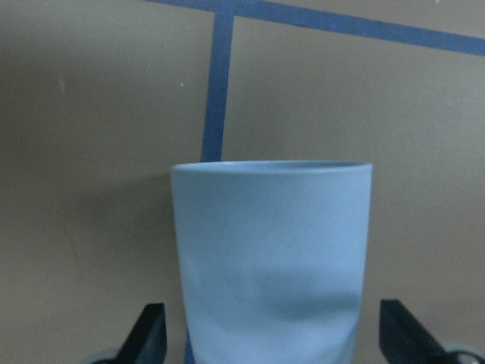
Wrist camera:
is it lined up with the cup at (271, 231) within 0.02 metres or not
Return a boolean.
False
